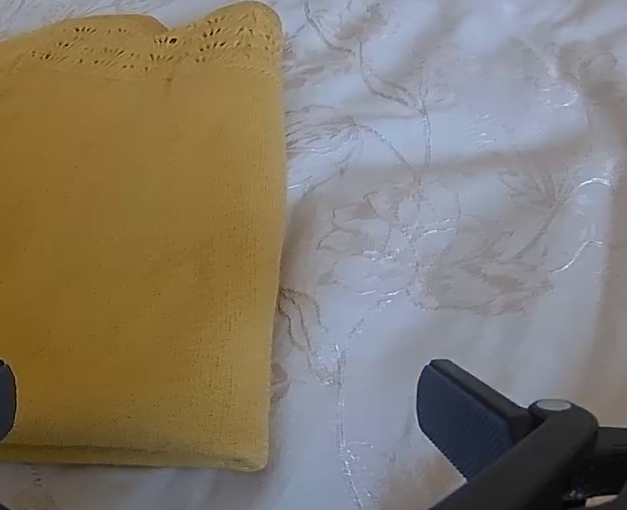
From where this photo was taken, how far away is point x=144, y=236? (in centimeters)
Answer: I'd estimate 26.2 cm.
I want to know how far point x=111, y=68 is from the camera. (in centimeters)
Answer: Its depth is about 33.9 cm.
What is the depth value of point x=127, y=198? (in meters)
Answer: The camera is 0.276 m from point x=127, y=198.
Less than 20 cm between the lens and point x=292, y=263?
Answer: No.
